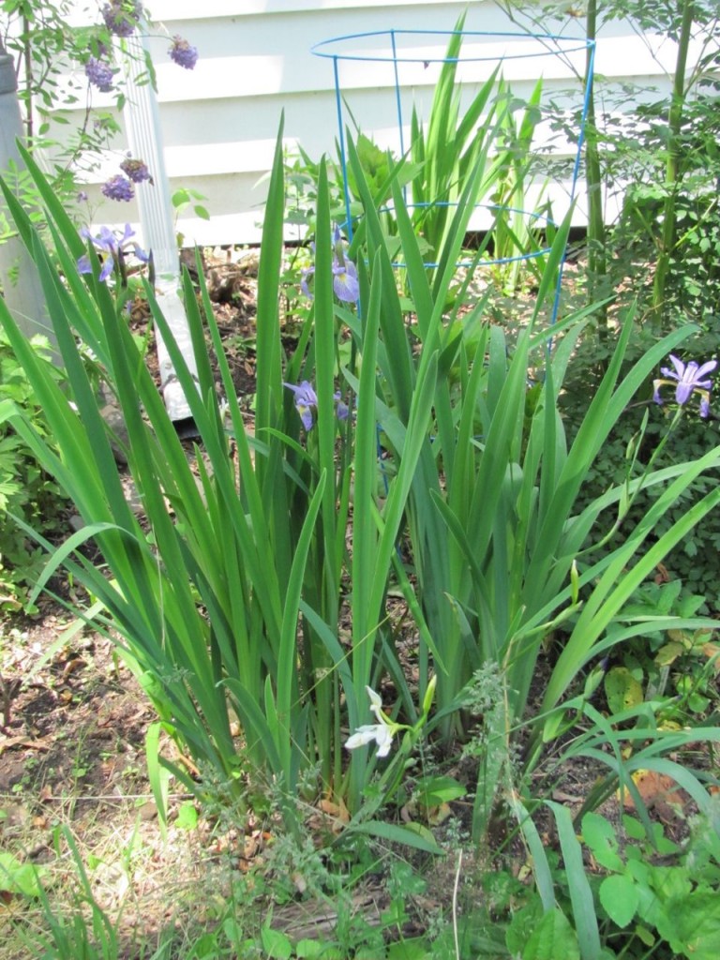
Assess if point (x=98, y=689) is at a larger distance from the camera than the downspout pipe seen at (x=157, y=230). Write 1 for yes and 0 for no.
Answer: 0
Assess if point (x=24, y=667) is at a larger distance from the camera than point (x=292, y=64). Write 1 for yes and 0 for no.
Answer: 0
Tell me how far into the scene point (x=141, y=97) sits, measured from the camera. Tell me briefly.
Answer: 2.2 metres or so.
How far are the downspout pipe seen at (x=157, y=230) and point (x=24, y=667) from each other? Tell me briefly.
Answer: 1.1 metres
